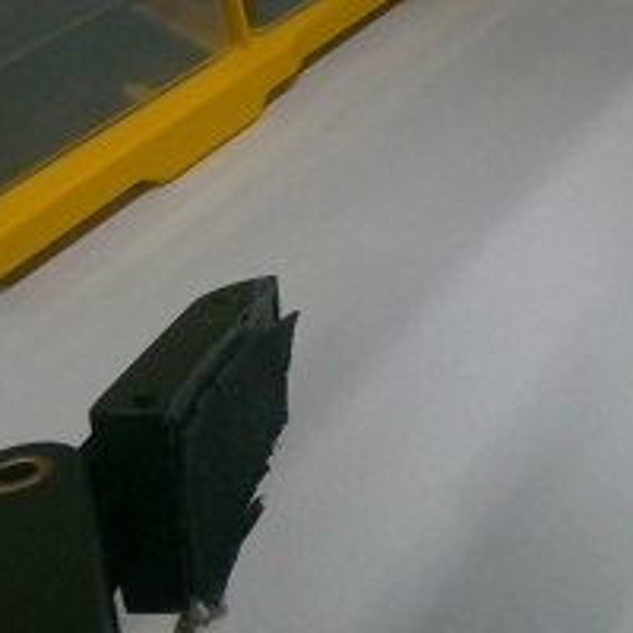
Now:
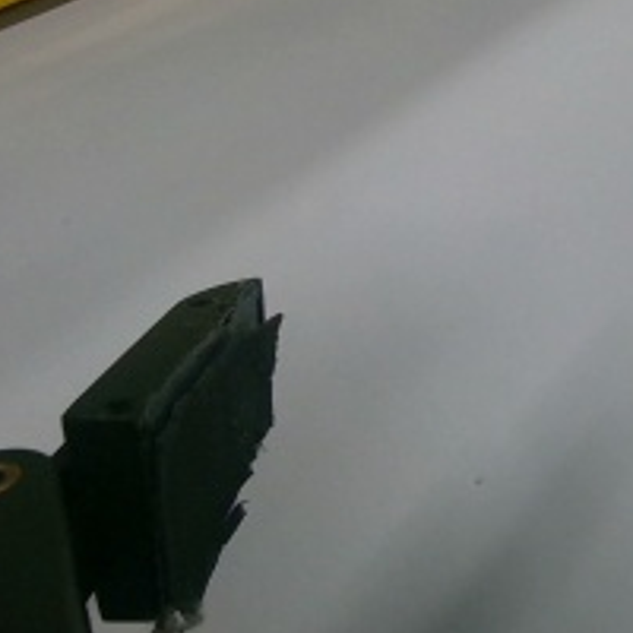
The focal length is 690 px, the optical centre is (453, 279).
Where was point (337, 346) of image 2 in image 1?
[420, 555]
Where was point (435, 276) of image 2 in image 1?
[498, 466]
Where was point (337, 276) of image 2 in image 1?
[408, 480]
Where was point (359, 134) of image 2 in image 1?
[403, 320]
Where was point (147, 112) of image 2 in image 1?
hidden
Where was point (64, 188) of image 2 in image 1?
hidden
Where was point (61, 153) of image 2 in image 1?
hidden
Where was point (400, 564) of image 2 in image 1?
out of view
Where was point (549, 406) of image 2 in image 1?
[626, 592]
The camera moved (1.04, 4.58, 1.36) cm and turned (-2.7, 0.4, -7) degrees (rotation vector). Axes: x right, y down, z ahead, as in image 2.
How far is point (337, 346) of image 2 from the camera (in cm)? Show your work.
Match in image 1: (420, 555)
Lens distortion: small
Corrected for the turn = (420, 555) rotated by (2.7, -0.4, 7) degrees = (385, 512)
Parallax in y = 512 - 346 = 166 px
Pixels from centre = 512 - 279 = 233 px
Depth = (focal length * move down - pixels from centre * move ahead) / parallax = (690 * 4.58 - 233 * 1.36) / 166 = (3160.2 - 316.88) / 166 = 2843.32 / 166 = 17.1 cm
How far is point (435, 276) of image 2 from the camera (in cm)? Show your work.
Match in image 1: (498, 466)
Lens distortion: small
Corrected for the turn = (498, 466) rotated by (2.7, -0.4, 7) degrees = (472, 435)
Parallax in y = 435 - 276 = 159 px
Pixels from centre = 435 - 279 = 156 px
Depth = (focal length * move down - pixels from centre * move ahead) / parallax = (690 * 4.58 - 156 * 1.36) / 159 = (3160.2 - 212.16) / 159 = 2948.04 / 159 = 18.5 cm
